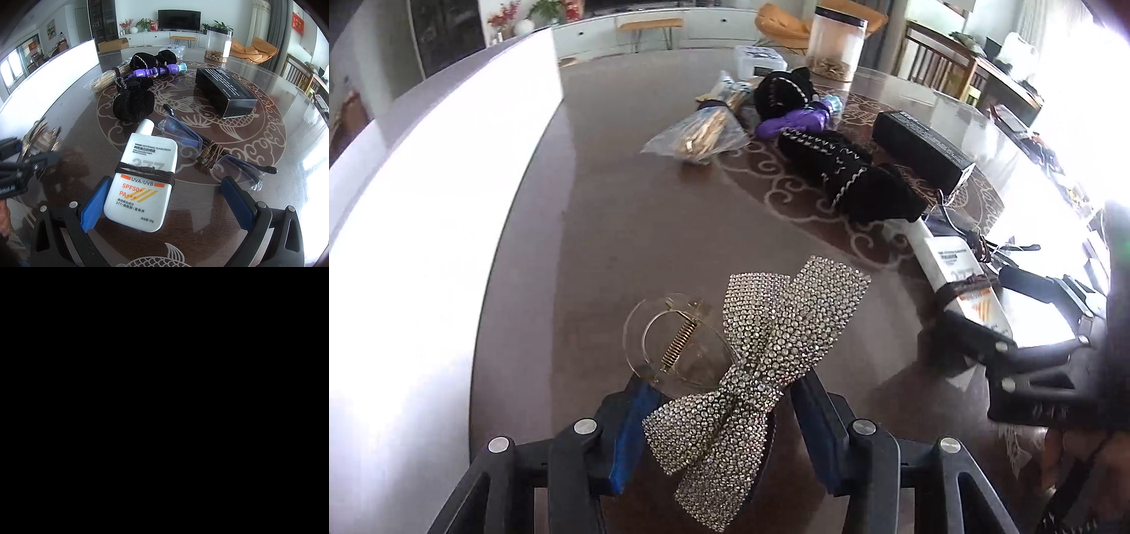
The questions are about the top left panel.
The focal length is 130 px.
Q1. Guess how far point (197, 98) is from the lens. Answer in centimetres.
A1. 18.9 cm

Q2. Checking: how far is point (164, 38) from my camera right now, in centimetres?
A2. 197.4 cm

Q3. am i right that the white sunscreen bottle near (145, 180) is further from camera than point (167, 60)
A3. no

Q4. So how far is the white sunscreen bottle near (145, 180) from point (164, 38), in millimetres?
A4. 2842 mm

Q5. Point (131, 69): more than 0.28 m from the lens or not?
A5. no

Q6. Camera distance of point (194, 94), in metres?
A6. 0.194 m

